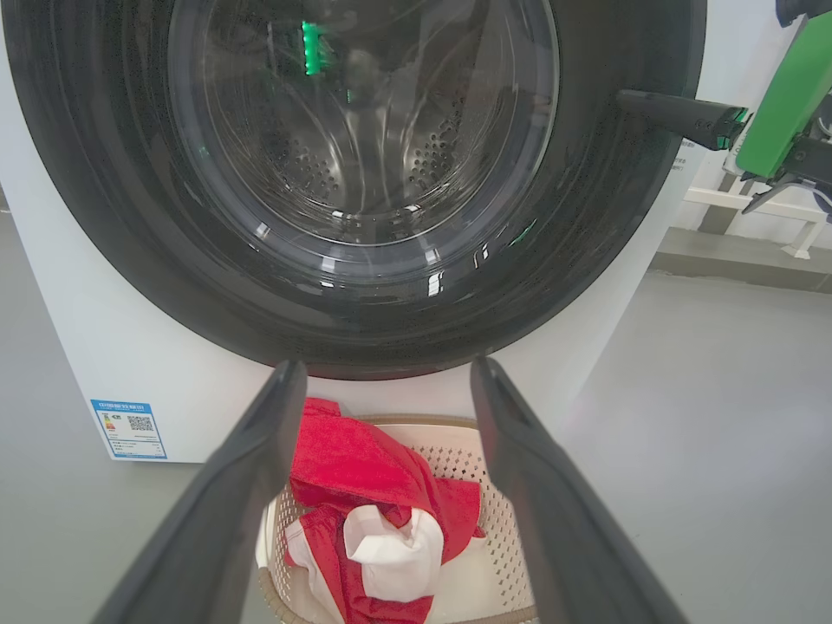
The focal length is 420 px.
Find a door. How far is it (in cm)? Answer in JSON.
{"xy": [361, 172], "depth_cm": 39.6}
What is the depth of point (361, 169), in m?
0.394
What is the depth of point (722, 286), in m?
1.339
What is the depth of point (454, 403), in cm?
52.9
